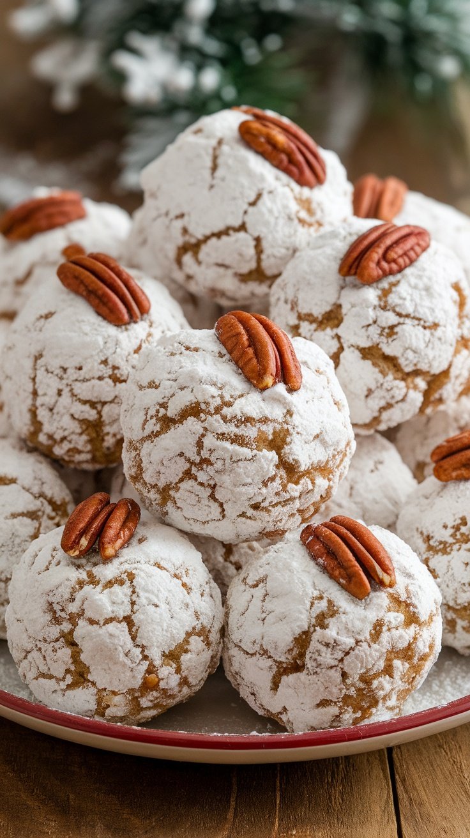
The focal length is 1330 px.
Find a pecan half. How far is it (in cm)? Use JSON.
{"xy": [349, 554], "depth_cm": 27.8}
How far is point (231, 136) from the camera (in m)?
0.341
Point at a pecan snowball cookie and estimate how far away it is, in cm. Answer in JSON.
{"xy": [235, 430], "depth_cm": 28.3}
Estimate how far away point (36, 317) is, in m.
0.325
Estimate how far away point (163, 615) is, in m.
0.279
